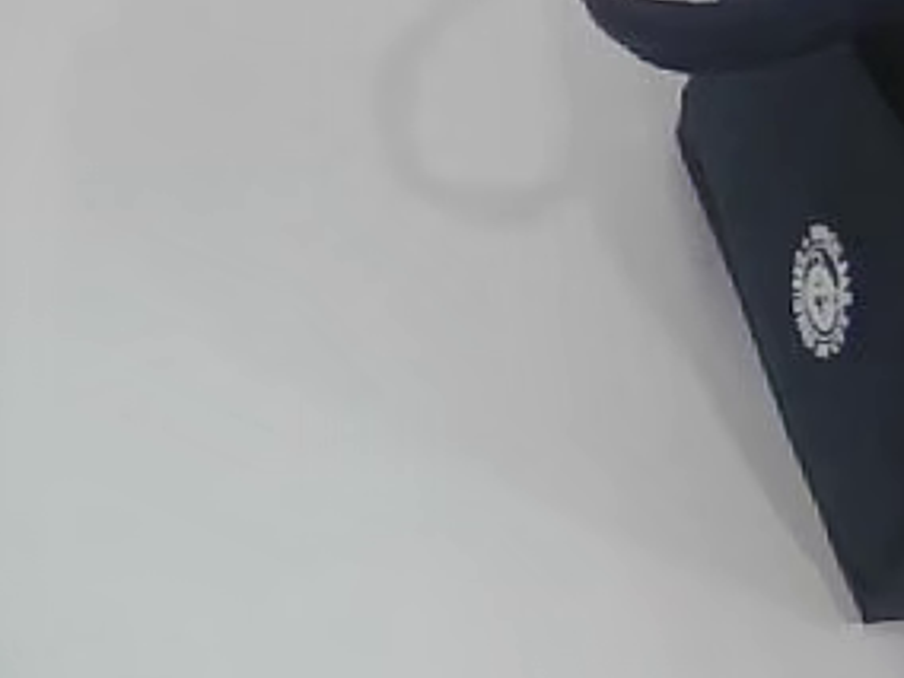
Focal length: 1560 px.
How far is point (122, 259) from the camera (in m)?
0.511
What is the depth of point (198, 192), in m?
0.531
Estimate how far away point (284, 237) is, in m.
0.519
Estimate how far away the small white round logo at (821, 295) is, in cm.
42.9
